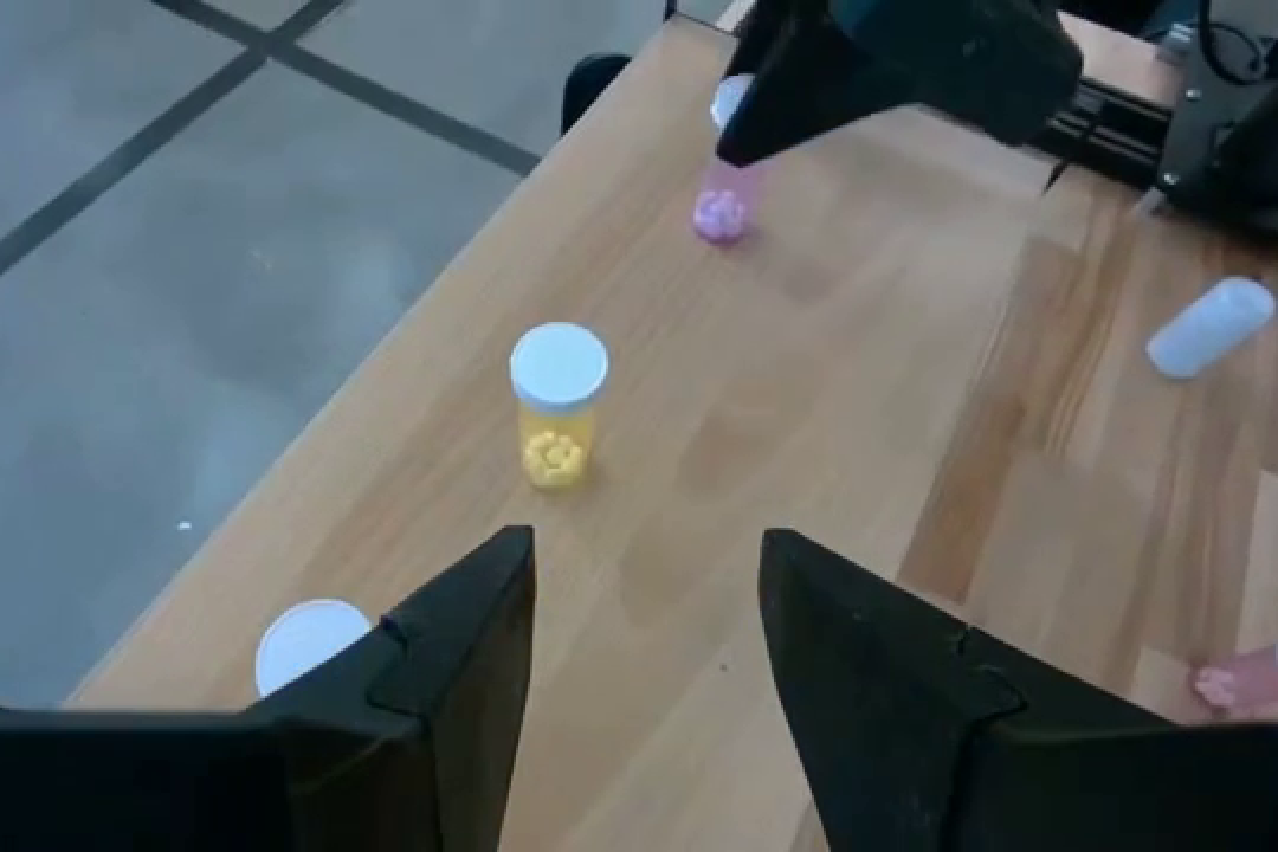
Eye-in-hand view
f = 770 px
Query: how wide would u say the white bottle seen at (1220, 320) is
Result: ~1.4 inches.
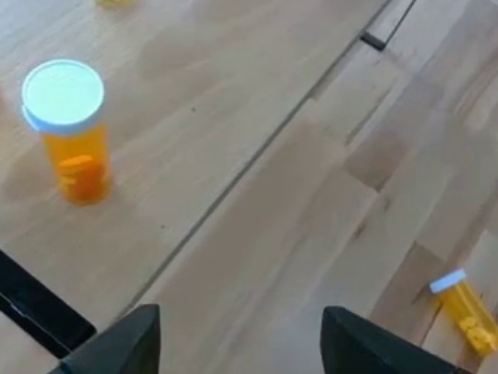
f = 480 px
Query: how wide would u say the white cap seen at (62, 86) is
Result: ~1.0 inches.
